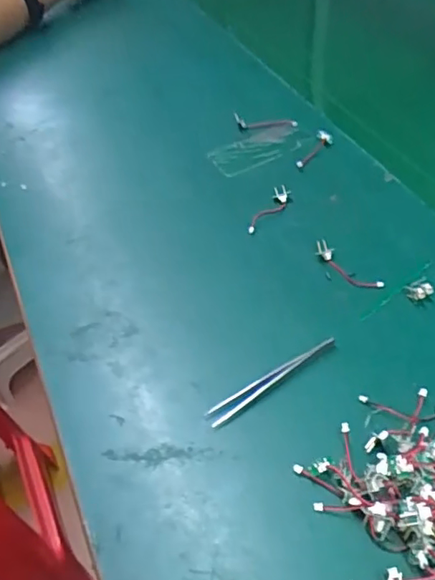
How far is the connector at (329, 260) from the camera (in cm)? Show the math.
Edges: (316, 242), (383, 288)
Actual size across the line of sight ≈ 6.3 cm
Size in pixels = √((383 − 316)² + (288 − 242)²) = 81 px
Focal length ≈ 560 px
Distance from the camera = focal length × actual size / size in pixels = 560 × 6.3 / 81 = 43.6 cm
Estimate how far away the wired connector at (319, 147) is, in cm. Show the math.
Edges: (328, 132), (300, 170)
Actual size across the line of sight ≈ 4.5 cm
Size in pixels = √((328 − 300)² + (170 − 132)²) = 47 px
Distance from the camera = focal length × actual size / size in pixels = 560 × 4.5 / 47 = 53.6 cm
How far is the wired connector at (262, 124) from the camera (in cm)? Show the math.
Edges: (234, 120), (297, 128)
Actual size across the line of sight ≈ 6.3 cm
Size in pixels = √((297 − 234)² + (128 − 120)²) = 64 px
Distance from the camera = focal length × actual size / size in pixels = 560 × 6.3 / 64 = 55.1 cm
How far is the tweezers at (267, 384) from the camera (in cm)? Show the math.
Edges: (210, 425), (332, 338)
Actual size across the line of sight ≈ 10.1 cm
Size in pixels = √((332 − 210)² + (425 − 338)²) = 150 px
Distance from the camera = focal length × actual size / size in pixels = 560 × 10.1 / 150 = 37.7 cm
